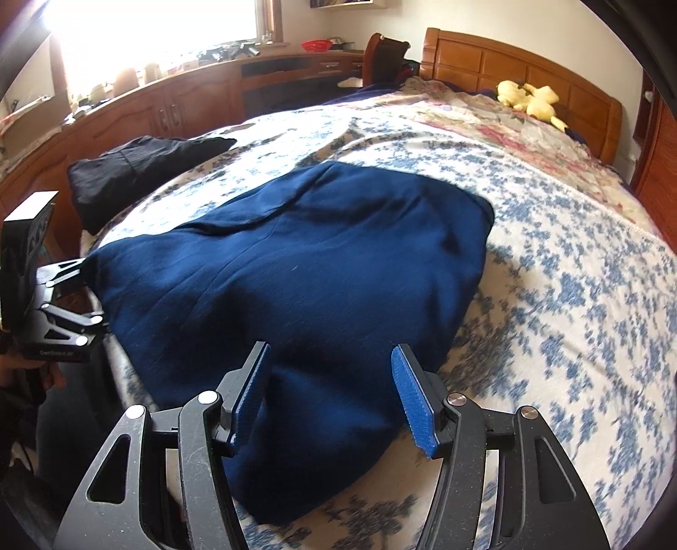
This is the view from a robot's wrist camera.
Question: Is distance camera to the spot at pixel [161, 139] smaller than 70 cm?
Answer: yes

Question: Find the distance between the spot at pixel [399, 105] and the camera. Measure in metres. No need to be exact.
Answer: 0.84 m

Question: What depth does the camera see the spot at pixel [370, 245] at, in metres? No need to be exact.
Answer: 0.20 m

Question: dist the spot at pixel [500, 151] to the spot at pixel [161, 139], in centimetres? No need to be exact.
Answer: 82 cm

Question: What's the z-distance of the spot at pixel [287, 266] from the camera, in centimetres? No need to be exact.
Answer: 16 cm

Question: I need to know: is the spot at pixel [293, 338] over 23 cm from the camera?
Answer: no

